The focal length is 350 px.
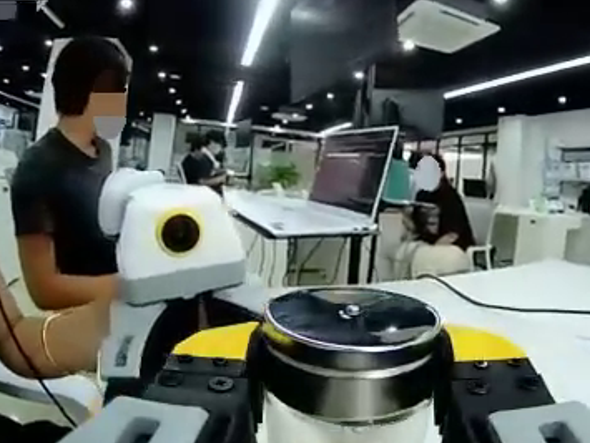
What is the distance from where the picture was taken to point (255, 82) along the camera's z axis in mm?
5088

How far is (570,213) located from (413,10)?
299.4cm

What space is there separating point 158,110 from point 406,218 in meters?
4.24

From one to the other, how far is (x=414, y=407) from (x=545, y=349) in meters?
0.46

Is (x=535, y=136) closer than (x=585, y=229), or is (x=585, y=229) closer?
(x=585, y=229)

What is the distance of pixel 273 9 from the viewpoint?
9.783 ft

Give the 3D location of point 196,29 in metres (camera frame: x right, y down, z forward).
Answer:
(-1.364, -2.419, 3.935)

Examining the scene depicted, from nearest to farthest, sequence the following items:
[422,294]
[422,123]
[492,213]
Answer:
[422,294] < [422,123] < [492,213]

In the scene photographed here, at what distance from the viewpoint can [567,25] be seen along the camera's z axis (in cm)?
242.9

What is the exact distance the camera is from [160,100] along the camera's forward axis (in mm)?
4948

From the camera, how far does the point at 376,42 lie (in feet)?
2.18

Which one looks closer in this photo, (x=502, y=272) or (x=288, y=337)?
(x=288, y=337)

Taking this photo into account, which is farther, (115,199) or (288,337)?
(115,199)

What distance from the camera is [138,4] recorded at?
3.30 m

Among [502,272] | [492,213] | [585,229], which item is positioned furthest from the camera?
[585,229]

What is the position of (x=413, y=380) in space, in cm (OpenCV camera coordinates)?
(3.1, 4.6, 8.7)

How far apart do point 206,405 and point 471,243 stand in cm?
238.1

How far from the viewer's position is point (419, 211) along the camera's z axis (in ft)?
7.69

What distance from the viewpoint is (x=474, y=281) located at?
77.4 centimetres

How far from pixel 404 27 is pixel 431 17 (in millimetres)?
359

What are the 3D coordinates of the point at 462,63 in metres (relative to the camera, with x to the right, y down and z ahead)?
(2.269, -2.137, 4.040)

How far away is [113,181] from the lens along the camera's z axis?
196 mm
